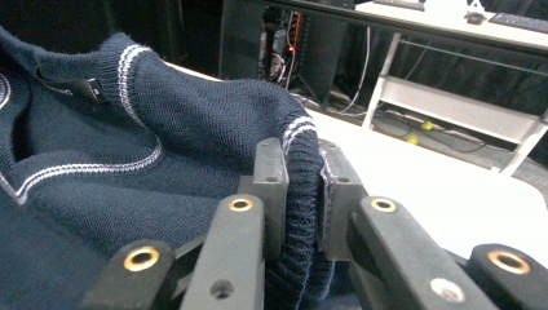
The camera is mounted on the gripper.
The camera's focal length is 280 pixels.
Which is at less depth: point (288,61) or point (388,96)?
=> point (388,96)
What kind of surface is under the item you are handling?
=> A plain white tabletop
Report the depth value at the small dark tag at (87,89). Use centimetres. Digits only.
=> 17.8
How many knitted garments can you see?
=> There is one knitted garment.
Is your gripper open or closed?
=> Closed on the dark blue fabric
